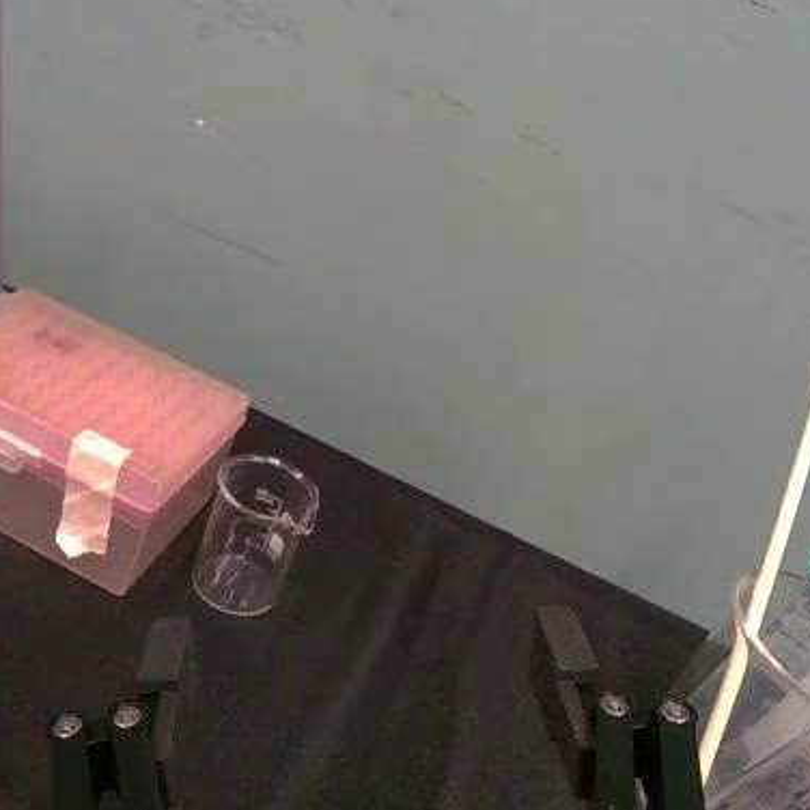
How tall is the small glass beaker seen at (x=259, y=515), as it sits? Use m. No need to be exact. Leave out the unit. 0.05
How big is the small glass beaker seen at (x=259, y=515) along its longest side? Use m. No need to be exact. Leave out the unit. 0.06
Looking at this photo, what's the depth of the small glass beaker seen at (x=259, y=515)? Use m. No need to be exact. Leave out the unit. 0.30
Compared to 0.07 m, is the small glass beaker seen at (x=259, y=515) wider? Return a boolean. False
